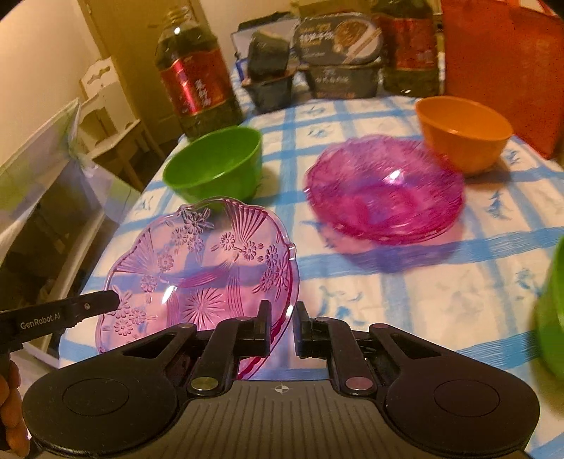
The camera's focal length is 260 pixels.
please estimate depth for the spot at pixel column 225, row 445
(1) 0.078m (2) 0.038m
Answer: (2) 0.038m
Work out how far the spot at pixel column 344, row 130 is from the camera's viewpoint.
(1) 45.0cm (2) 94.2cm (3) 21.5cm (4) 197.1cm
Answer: (1) 45.0cm
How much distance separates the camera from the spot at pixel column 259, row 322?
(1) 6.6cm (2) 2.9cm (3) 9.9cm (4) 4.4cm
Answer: (3) 9.9cm
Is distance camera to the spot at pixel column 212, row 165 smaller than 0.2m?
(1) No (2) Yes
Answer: (1) No
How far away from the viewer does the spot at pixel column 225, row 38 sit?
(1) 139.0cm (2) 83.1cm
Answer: (1) 139.0cm
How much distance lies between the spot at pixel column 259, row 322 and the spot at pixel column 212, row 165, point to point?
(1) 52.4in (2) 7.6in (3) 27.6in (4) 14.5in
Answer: (4) 14.5in
